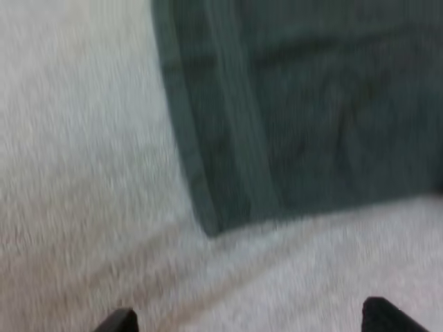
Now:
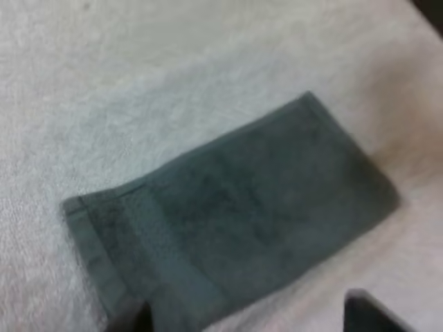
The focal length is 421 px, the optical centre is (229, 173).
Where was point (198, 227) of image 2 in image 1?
[288, 99]
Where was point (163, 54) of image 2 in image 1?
out of view
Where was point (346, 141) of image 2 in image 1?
out of view
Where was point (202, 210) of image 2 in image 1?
[292, 82]
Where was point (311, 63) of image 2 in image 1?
out of view
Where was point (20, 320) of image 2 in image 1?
[136, 175]
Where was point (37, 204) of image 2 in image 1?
[141, 76]
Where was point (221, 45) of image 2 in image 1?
out of view
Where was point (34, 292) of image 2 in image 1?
[146, 153]
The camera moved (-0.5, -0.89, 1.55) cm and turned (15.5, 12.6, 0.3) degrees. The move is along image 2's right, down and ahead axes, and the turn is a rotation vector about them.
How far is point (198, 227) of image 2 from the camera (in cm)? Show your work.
Same point in image 1: (288, 99)
Lens distortion: small
With the camera's turn undone = (288, 99) rotated by (-15.5, -12.6, -0.3) degrees = (194, 214)
Parallax in y = 214 − 227 = -13 px
Pixels from centre = 214 − 173 = 41 px
Depth = (focal length × move down − pixels from centre × move ahead) ÷ parallax = (421 × (-0.89) − 41 × 1.55) ÷ (-13) = (-374.69 − 63.55) ÷ (-13) = -438.24 ÷ (-13) = 33.7 cm
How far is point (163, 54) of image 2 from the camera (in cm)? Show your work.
Same point in image 1: out of view, so can't triangulate
Depth by eye ≈ 39.2 cm
